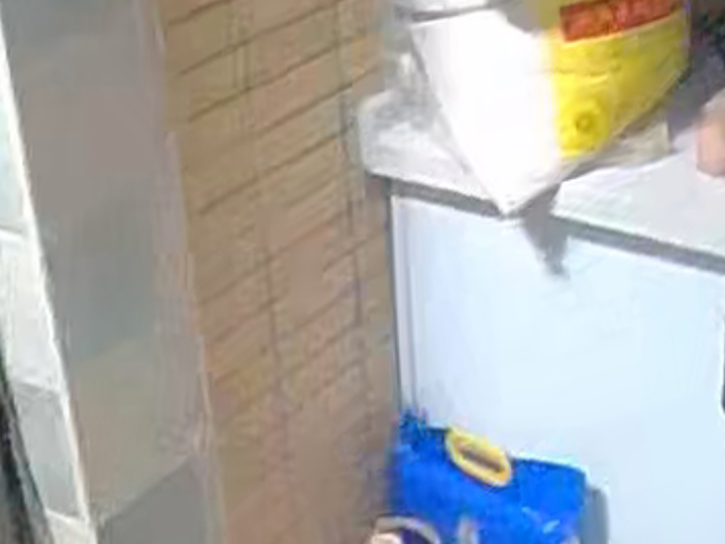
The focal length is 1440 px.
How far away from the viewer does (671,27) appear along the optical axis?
1566 millimetres

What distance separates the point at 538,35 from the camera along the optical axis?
1.56m

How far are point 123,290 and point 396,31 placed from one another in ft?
1.56

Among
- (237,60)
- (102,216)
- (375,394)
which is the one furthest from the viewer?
(375,394)

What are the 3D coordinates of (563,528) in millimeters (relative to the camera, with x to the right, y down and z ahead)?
(245, 313, 1764)

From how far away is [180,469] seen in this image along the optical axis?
1446mm

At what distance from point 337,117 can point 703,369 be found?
49.8cm

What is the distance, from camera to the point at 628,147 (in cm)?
159.7

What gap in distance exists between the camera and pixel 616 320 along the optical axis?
5.333ft

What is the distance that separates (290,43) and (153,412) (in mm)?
413

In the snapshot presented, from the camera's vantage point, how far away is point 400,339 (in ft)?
5.81

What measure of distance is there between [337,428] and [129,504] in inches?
15.51

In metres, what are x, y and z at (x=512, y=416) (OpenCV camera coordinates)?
(0.182, 0.176, 1.755)

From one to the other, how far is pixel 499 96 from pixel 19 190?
594 mm

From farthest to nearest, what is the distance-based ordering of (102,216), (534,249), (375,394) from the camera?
1. (375,394)
2. (534,249)
3. (102,216)

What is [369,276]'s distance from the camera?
5.671ft

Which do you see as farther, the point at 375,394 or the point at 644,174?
the point at 375,394

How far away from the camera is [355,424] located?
1804mm

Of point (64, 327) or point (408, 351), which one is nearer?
point (64, 327)

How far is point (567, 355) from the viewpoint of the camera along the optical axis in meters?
1.68

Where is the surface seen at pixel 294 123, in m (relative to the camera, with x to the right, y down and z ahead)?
(-0.075, -0.163, 1.587)

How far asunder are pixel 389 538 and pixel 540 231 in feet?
1.43

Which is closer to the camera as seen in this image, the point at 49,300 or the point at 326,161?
the point at 49,300
